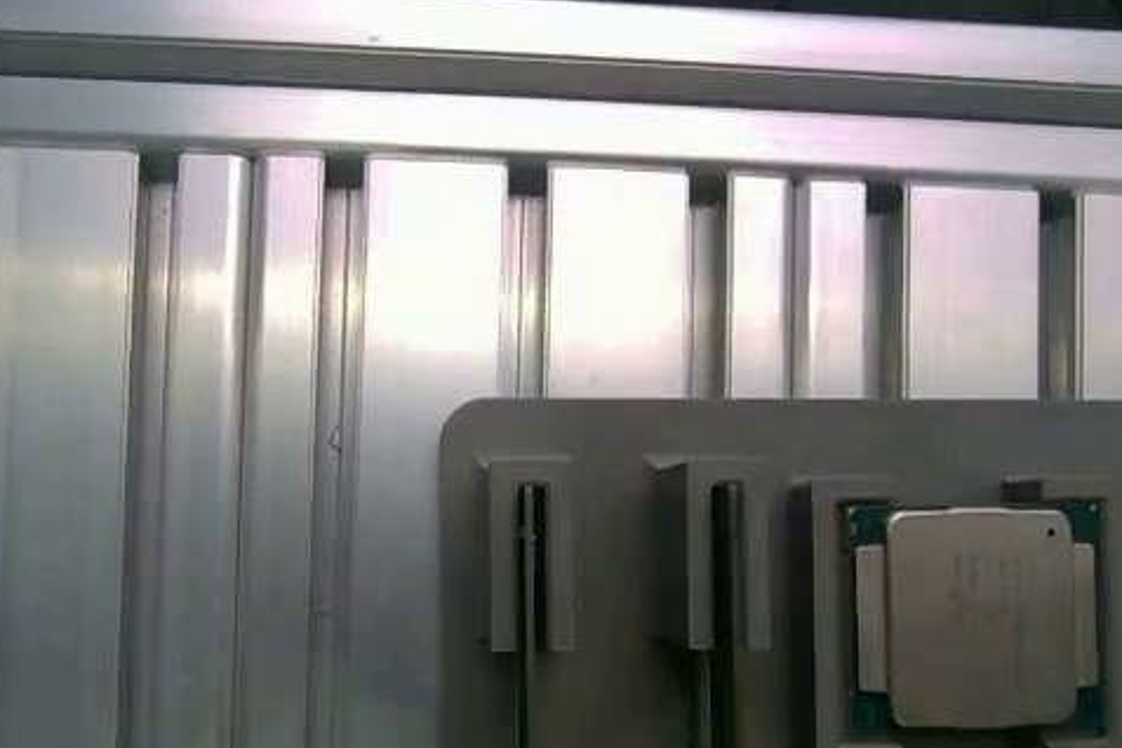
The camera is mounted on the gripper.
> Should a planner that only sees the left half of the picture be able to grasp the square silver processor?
no
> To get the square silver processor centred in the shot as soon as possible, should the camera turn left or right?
right
